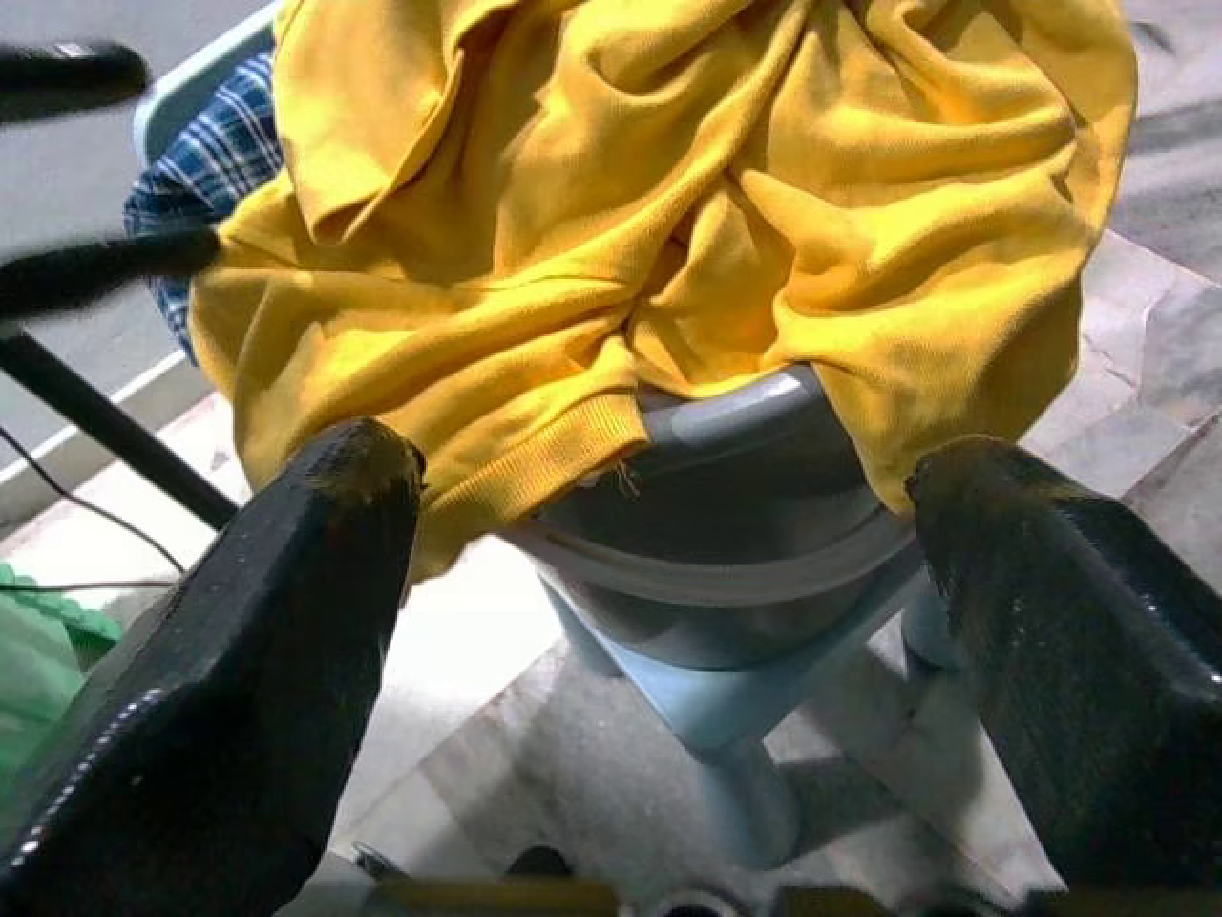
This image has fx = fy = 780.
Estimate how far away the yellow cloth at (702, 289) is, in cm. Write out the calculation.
Actual span ~ 27.5 cm
Edges: (195, 289), (1077, 289)
Apparent span = 1077 - 195 = 882 px
Depth = focal length * actual span / apparent span = 780 * 27.5 / 882 = 24.3 cm
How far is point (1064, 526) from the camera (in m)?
0.07
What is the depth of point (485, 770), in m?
0.76
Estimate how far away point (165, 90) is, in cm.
36.9
